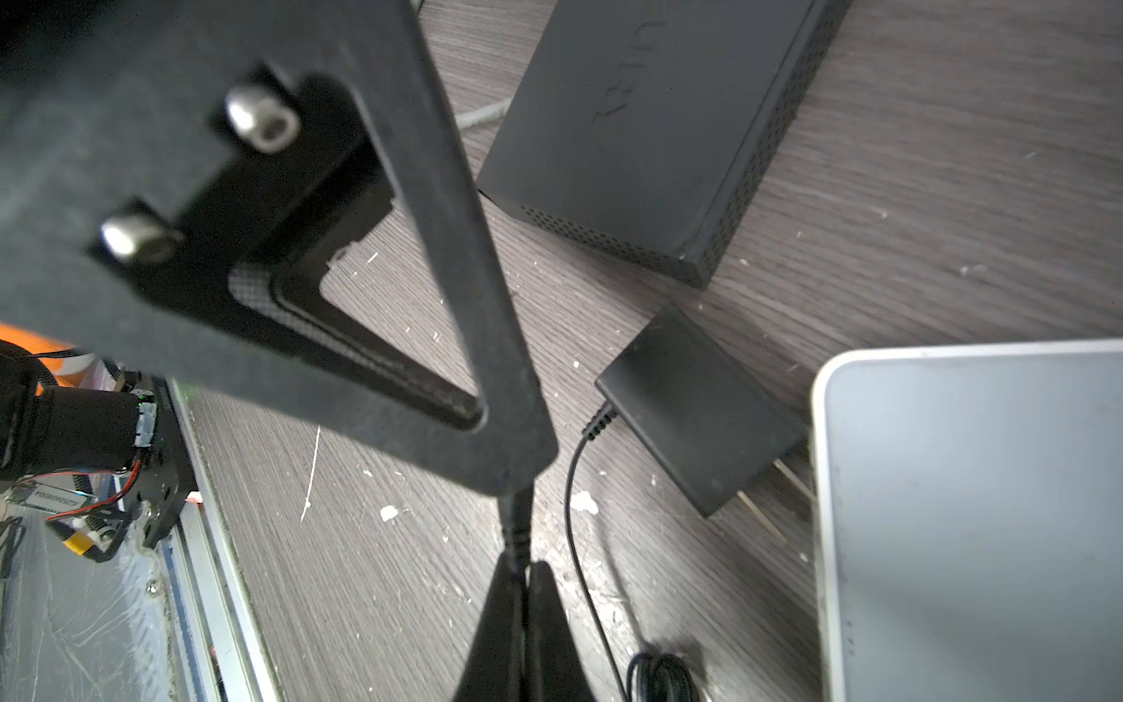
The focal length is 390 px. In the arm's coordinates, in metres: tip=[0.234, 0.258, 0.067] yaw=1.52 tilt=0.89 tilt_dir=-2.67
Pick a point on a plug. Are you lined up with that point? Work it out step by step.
Plug: at (516, 516)
Spot straight below the gripper: (612, 544)
Gap right in the image ≈ 0.005 m, after correcting for the viewing angle (in raw pixels, the point is left of the landing spot)
Gap up in the image ≈ 0.014 m
Image right, in the arm's axes = (cos(yaw), sin(yaw)) = (cos(1.52), sin(1.52)) = (0.051, 0.999)
Image up, in the arm's axes = (-sin(yaw), cos(yaw)) = (-0.999, 0.051)
Move = gap right × image right + gap up × image up = 0.005 × (0.051, 0.999) + 0.014 × (-0.999, 0.051) = (-0.014, 0.006) m
Target = tip + move = (0.234, 0.258) + (-0.014, 0.006) = (0.220, 0.264) m
Distance to move = √((-0.014)² + 0.006²) = 0.015 m
Lined up (within 0.02 m)? 0.015 < 0.02, so yes
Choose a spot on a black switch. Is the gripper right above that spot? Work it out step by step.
Black switch: at (657, 121)
Spot straight below the gripper: (612, 544)
Gap right in the image ≈ 0.034 m
Gap up in the image ≈ 0.129 m
Image right, in the arm's axes = (cos(yaw), sin(yaw)) = (cos(1.52), sin(1.52)) = (0.051, 0.999)
Image up, in the arm's axes = (-sin(yaw), cos(yaw)) = (-0.999, 0.051)
Move = gap right × image right + gap up × image up = 0.034 × (0.051, 0.999) + 0.129 × (-0.999, 0.051) = (-0.127, 0.041) m
Target = tip + move = (0.234, 0.258) + (-0.127, 0.041) = (0.107, 0.299) m
Distance to move = √((-0.127)² + 0.041²) = 0.133 m
Lined up (within 0.02 m)? 0.133 ≥ 0.02, so no
